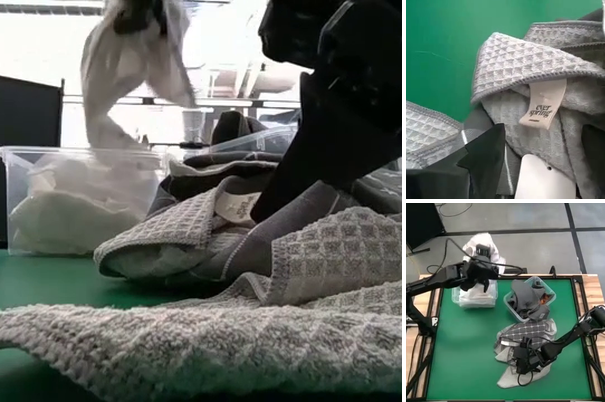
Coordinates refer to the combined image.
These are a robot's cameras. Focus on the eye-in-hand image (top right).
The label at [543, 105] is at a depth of 108 mm.
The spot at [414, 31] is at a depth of 201 mm.
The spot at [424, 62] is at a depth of 184 mm.
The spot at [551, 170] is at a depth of 109 mm.
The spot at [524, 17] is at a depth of 205 mm.
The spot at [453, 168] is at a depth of 59 mm.
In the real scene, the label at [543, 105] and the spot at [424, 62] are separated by 132 mm, point to point.
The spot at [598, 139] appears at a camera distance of 82 mm.
